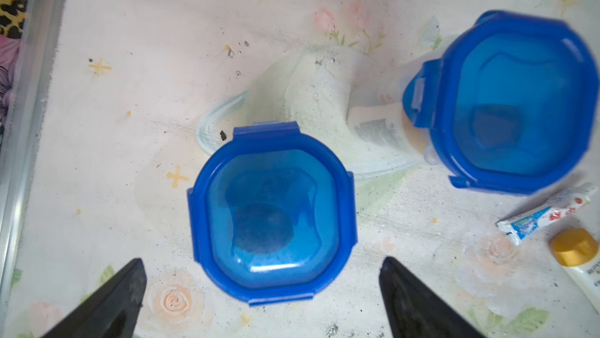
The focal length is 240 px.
sideways and vertical correction to aim the gripper at the blue lid at 271,200, in centimeters? Answer in JSON. Positive means right and up.

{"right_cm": 0.3, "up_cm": 0.8}

How far away does the toothpaste tube sit from the point where this was shot, in centimeters? Answer in JSON.

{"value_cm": 26.7}

Forward distance along the gripper's pointing direction, fingertips to the blue lid at 271,200, in centimeters? Answer in JSON.

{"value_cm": 3.2}

Is the toothpaste tube to the gripper's left or to its right? Answer in JSON.

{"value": "right"}

